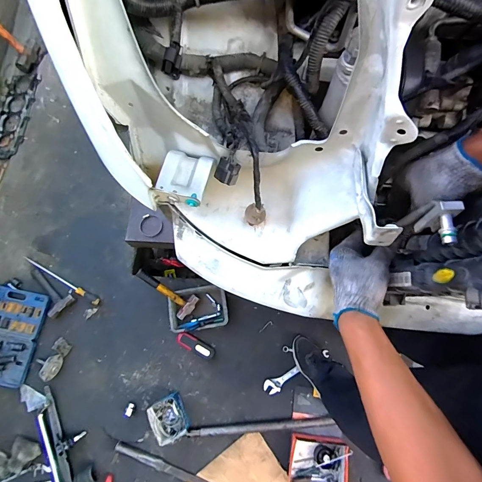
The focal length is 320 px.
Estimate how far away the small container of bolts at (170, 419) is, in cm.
126.3
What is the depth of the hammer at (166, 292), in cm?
134.5
